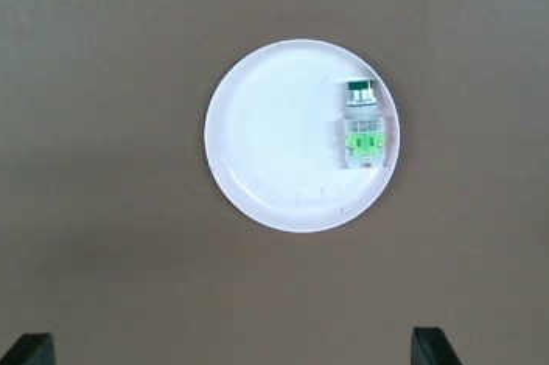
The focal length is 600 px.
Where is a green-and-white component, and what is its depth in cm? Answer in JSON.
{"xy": [361, 125], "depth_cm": 55.2}
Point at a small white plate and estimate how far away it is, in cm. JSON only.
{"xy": [279, 104], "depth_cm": 58.2}
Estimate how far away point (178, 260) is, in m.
0.607
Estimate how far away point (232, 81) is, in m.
0.578
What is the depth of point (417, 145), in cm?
57.9
